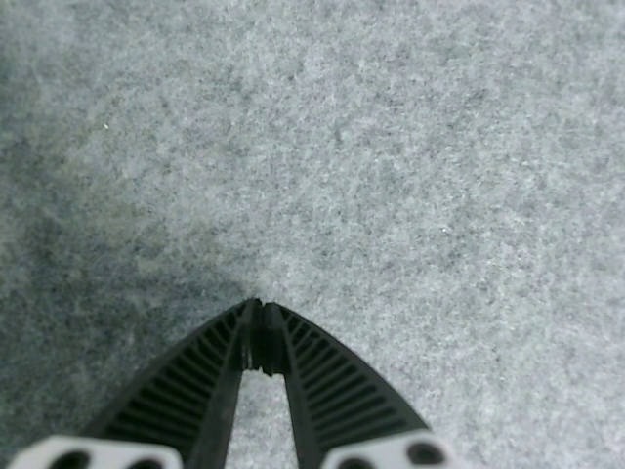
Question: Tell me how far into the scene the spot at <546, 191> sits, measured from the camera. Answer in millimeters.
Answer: roughly 152 millimeters

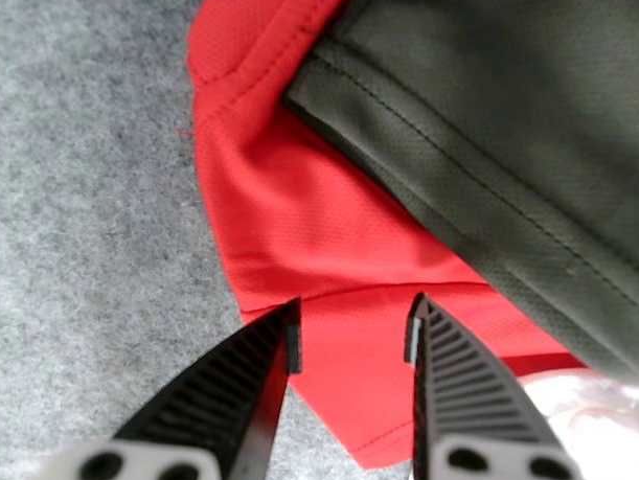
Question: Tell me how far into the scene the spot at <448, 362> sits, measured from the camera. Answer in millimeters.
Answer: roughly 95 millimeters

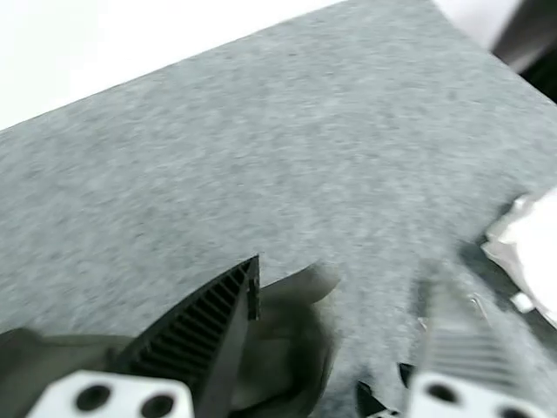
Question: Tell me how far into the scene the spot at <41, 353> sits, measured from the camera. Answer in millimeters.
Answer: roughly 286 millimeters

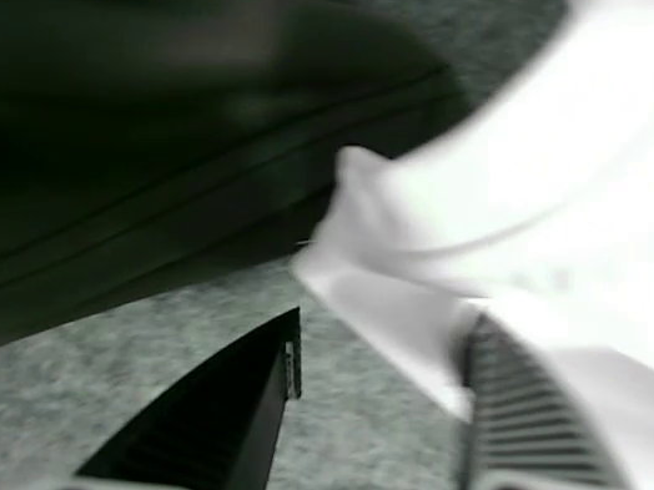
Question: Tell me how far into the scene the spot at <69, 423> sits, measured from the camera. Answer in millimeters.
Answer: roughly 130 millimeters

